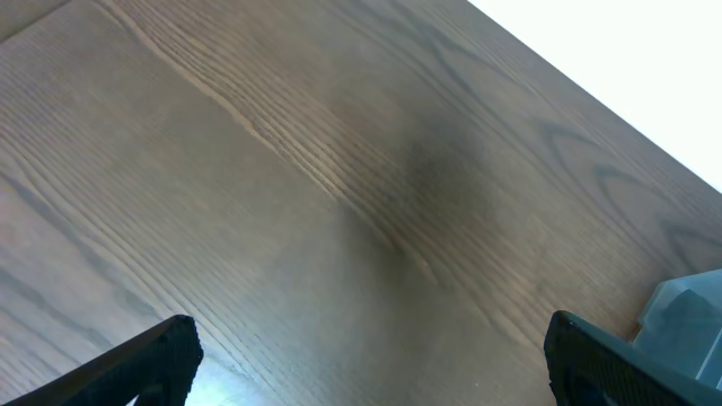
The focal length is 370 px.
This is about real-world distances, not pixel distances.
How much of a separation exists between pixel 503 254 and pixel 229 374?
30.6 centimetres

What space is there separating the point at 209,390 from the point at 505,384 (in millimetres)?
285

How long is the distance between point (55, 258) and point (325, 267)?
0.803 feet

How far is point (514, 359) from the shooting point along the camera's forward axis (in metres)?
0.378

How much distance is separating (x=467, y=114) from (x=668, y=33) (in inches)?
9.03

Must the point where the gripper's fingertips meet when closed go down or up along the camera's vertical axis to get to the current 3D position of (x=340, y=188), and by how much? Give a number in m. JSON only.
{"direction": "up", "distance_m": 0.049}

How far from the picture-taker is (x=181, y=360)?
90 millimetres

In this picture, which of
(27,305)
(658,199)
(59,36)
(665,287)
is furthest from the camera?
(658,199)

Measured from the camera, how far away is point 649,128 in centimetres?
49.5

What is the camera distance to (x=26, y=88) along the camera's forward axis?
368mm

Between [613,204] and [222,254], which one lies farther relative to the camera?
[613,204]

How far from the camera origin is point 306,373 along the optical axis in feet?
1.111

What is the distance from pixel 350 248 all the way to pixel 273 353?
12.3 centimetres

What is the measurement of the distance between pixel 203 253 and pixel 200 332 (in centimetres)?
7.3

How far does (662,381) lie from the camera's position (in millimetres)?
60

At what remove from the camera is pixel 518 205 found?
432mm

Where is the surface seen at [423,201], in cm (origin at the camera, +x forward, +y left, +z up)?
(41.1, -6.7, 0.2)

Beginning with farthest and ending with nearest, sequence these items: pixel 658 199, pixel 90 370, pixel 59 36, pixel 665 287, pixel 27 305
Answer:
1. pixel 658 199
2. pixel 665 287
3. pixel 59 36
4. pixel 27 305
5. pixel 90 370

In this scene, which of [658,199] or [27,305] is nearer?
[27,305]

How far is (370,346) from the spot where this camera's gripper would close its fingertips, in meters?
0.282

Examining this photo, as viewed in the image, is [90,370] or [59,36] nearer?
[90,370]

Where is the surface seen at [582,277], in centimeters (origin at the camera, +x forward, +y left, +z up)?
(41.9, -25.3, -8.6)

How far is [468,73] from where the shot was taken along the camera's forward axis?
0.476 metres

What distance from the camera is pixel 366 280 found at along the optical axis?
0.374 m

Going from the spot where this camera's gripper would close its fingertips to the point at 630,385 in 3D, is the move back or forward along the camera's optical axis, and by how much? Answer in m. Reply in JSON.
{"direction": "back", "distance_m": 0.032}

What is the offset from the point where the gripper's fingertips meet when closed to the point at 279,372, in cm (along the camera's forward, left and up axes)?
(23.9, 7.6, -12.2)

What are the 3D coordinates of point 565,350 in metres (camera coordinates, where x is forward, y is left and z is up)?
(0.083, -0.046, -0.034)
